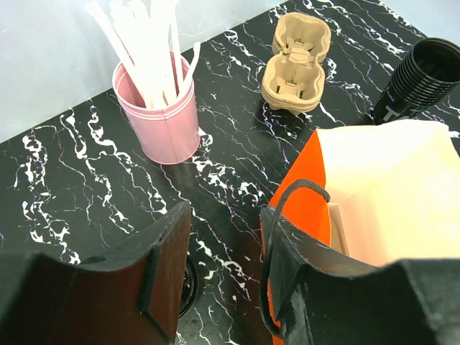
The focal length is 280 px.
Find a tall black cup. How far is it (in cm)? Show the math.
Position in the image: (424, 82)
Endpoints: (397, 67), (437, 102)
Apparent size = sqrt((437 - 397)^2 + (102 - 67)^2) = 53 px
Actual size: about 8.2 cm
Distance from the camera = focal length * actual size / apparent size = 280 * 8.2 / 53 = 43.3 cm
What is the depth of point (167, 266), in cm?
9.5
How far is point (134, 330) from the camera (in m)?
0.068
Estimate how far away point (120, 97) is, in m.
0.350
